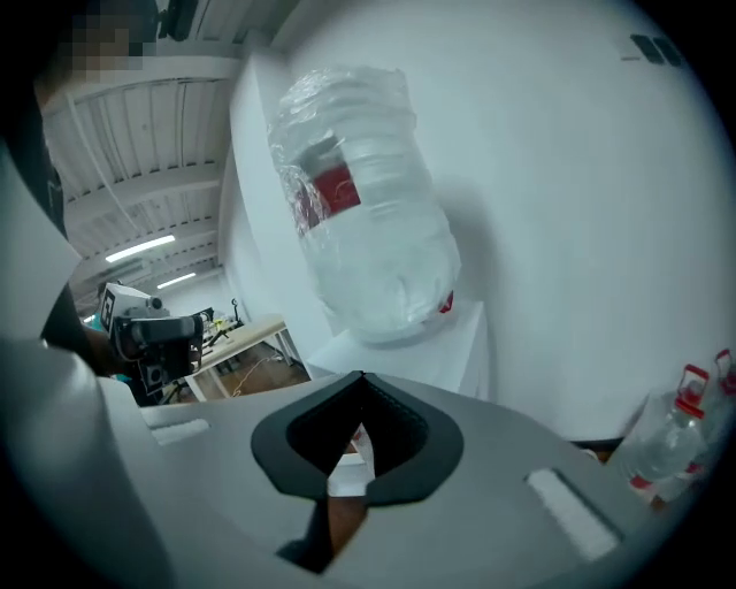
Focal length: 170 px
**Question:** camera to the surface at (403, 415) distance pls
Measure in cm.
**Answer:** The surface at (403, 415) sits about 6.8 cm away.

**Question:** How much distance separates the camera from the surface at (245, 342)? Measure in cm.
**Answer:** Estimated at 116.0 cm.

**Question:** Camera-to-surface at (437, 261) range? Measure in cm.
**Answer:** Close to 23.1 cm.

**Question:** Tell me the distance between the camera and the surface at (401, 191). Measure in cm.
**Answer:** The camera is 19.9 cm from the surface at (401, 191).

